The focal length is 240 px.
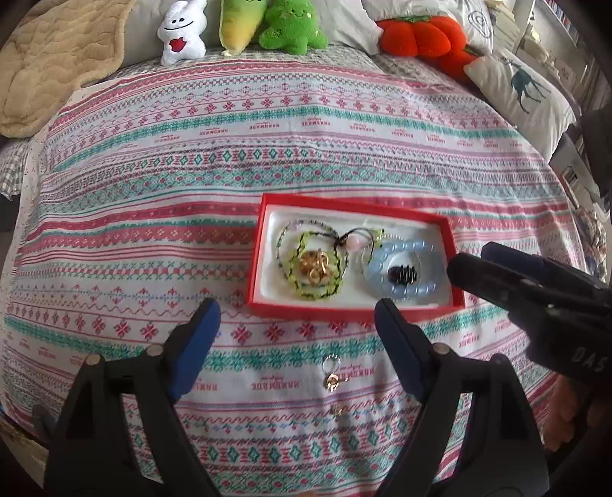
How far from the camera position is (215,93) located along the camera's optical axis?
29.4 centimetres

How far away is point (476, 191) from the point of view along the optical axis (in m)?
0.289

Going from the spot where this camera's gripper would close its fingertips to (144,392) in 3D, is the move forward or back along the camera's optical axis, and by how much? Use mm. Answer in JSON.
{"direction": "back", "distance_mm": 81}

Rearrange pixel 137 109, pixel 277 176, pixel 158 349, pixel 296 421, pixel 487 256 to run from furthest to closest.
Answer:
pixel 137 109 > pixel 277 176 > pixel 296 421 > pixel 487 256 > pixel 158 349

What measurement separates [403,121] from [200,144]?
0.310 meters

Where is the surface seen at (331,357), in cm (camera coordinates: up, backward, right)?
(-10.0, -18.4, 3.0)

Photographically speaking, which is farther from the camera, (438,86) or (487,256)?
(438,86)

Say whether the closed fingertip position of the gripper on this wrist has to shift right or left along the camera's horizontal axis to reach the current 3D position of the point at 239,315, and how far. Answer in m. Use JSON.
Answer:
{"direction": "left", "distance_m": 0.049}

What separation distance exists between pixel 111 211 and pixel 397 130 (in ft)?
1.371

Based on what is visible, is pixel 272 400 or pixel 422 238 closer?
pixel 272 400

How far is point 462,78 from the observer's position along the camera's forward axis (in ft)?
1.563

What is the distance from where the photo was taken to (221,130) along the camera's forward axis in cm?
28.5

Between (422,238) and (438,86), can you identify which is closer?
(422,238)

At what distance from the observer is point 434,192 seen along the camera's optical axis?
267 millimetres

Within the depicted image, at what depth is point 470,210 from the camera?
0.864ft

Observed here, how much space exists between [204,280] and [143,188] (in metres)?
0.137

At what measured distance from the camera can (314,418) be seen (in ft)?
0.518

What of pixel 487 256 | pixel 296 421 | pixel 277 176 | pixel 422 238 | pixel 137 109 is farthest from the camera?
pixel 137 109

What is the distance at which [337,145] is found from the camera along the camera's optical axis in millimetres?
288

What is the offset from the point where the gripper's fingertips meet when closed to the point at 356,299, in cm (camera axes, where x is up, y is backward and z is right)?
(-1.0, -4.5, 4.7)

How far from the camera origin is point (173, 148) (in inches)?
9.81

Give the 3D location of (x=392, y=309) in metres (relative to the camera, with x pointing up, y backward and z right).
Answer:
(-0.032, -0.101, 0.045)

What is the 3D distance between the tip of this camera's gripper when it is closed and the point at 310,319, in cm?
6.9

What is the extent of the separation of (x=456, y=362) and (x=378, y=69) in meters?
0.650

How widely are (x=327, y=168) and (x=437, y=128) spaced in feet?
0.835

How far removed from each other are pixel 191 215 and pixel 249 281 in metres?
0.112

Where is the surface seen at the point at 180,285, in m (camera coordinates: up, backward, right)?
(-0.038, -0.187, -0.101)
